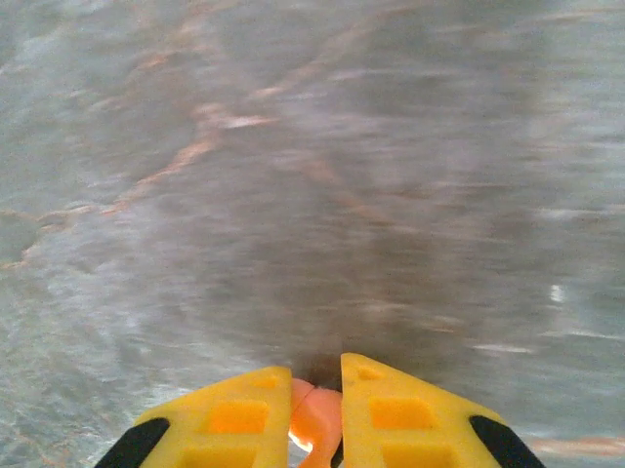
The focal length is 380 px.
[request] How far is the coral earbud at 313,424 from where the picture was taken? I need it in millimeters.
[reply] It's 87 mm away.
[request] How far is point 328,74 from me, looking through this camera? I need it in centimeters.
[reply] Estimated at 6.7 cm.
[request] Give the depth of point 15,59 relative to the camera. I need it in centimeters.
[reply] Point 15,59 sits about 8.4 cm away.
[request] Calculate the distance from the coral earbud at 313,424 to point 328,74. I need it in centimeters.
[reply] Just about 7.5 cm.
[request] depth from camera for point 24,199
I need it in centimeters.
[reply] Close to 10.2 cm.
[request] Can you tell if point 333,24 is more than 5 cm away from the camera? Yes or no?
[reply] yes
